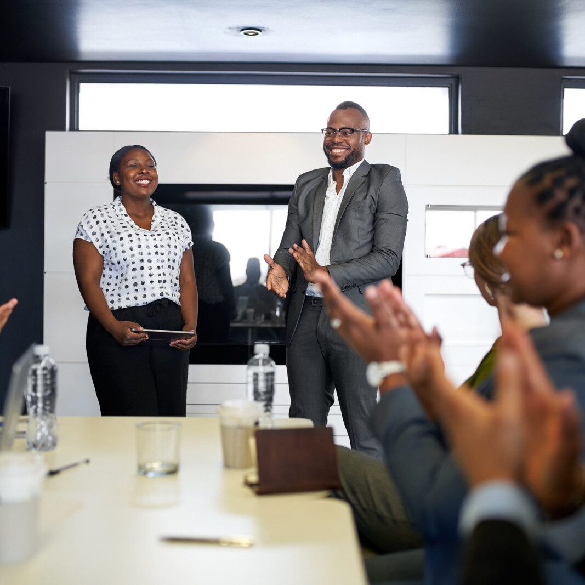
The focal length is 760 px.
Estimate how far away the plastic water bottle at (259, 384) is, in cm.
188.6
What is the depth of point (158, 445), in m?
1.359
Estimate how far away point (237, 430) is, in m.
1.417
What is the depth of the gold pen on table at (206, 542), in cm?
103.3
